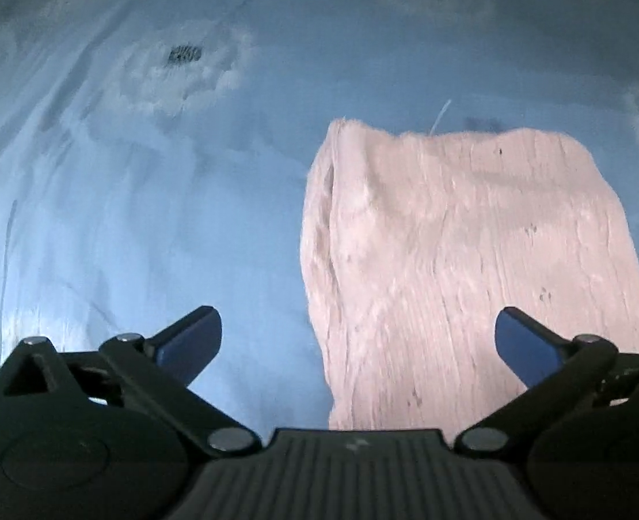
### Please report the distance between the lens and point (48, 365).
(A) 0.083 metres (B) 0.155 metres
(A)

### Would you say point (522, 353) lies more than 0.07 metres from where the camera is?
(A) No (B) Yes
(B)

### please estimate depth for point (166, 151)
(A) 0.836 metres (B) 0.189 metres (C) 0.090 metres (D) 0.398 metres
(D)

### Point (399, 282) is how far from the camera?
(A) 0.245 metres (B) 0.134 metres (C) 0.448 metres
(A)

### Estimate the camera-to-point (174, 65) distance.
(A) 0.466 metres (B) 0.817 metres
(A)

